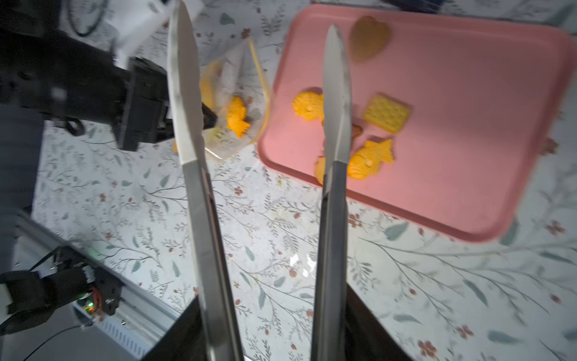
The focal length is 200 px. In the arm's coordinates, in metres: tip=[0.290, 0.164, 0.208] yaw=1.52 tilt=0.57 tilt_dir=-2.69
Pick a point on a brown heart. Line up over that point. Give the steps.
Brown heart: at (370, 37)
Spot straight below the gripper: (321, 221)
Offset right in the picture ≈ 0.061 m
Offset up in the picture ≈ 0.221 m
Picture right, in the arm's axes = (cos(yaw), sin(yaw)) = (cos(1.52), sin(1.52)) = (0.051, 0.999)
Picture up, in the arm's axes = (-sin(yaw), cos(yaw)) = (-0.999, 0.051)
Move = offset right × picture right + offset up × picture up = 0.061 × (0.051, 0.999) + 0.221 × (-0.999, 0.051) = (-0.218, 0.072) m
Goal = tip + move = (0.290, 0.164) + (-0.218, 0.072) = (0.072, 0.236) m
Distance to move = √((-0.218)² + 0.072²) = 0.230 m
Lined up before moving (within 0.02 m)? 0.230 ≥ 0.02, so no
